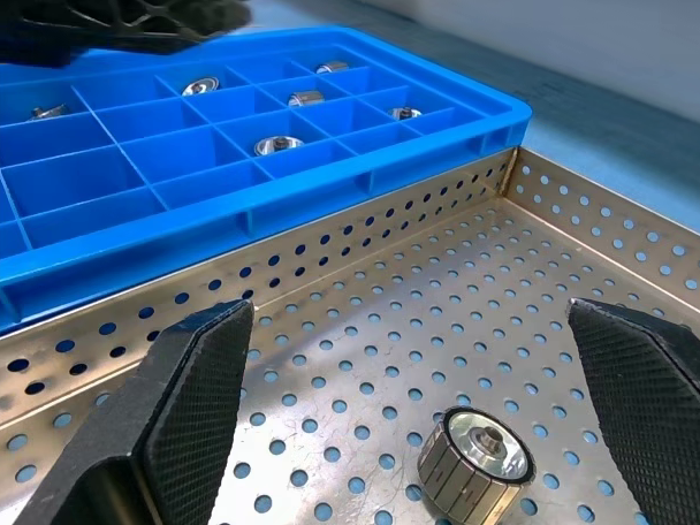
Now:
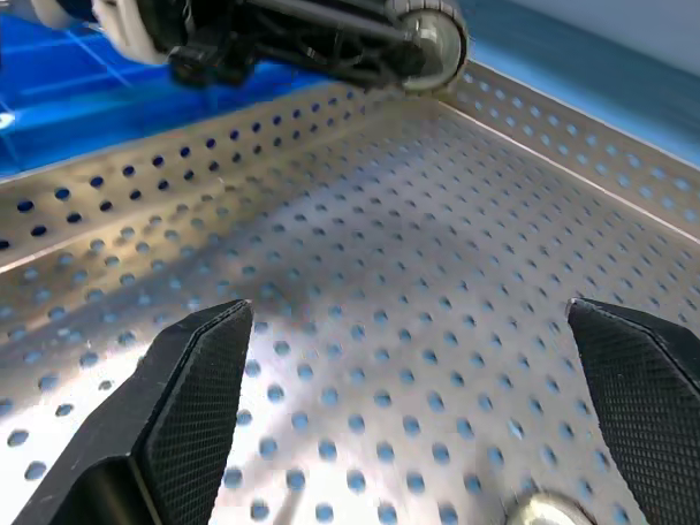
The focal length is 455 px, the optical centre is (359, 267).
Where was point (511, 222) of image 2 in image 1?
hidden
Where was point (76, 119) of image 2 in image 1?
[79, 259]
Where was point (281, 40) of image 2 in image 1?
moved
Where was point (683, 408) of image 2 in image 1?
on the gripper
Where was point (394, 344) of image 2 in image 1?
out of view
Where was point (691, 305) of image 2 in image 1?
out of view
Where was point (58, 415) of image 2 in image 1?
out of view
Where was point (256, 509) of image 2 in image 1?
out of view
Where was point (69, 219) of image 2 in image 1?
[67, 366]
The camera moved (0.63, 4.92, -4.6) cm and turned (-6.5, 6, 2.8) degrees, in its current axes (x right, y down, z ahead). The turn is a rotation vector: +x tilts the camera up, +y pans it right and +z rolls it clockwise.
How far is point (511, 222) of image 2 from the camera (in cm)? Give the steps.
In image 1: hidden, so can't triangulate
Estimated depth: about 27.2 cm
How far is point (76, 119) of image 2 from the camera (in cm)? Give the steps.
In image 1: (79, 259)
Lens distortion: small
With the camera's turn undone = (79, 259) rotated by (6.5, -6, -2.8) degrees = (5, 221)
Disparity in y = 221 - 119 = 102 px
Pixels from centre = 221 - 267 = -46 px
Depth = (focal length * move down - pixels from centre * move ahead) / disparity = (455 * 4.92 - (-46) * (-4.6)) / 102 = (2238.6 - 211.6) / 102 = 2027 / 102 = 19.9 cm
